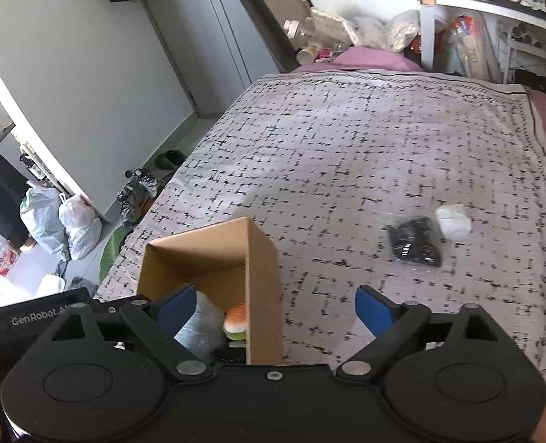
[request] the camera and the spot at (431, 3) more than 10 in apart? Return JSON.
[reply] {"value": true}
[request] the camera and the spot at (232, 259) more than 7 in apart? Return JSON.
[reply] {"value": true}
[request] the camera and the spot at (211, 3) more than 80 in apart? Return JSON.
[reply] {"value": false}
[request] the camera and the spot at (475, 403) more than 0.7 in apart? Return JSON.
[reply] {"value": true}
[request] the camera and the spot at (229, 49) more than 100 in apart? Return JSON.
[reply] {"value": false}
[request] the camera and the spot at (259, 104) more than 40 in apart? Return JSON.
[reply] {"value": false}
